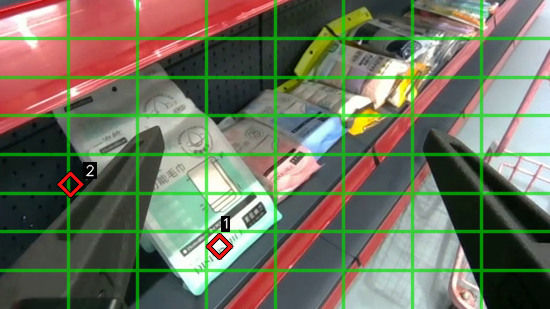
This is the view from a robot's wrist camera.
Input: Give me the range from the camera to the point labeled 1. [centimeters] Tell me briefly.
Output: Around 48cm.
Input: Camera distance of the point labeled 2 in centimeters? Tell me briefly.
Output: Estimated at 53cm.
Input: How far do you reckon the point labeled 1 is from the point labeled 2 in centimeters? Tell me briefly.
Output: Roughly 26cm.
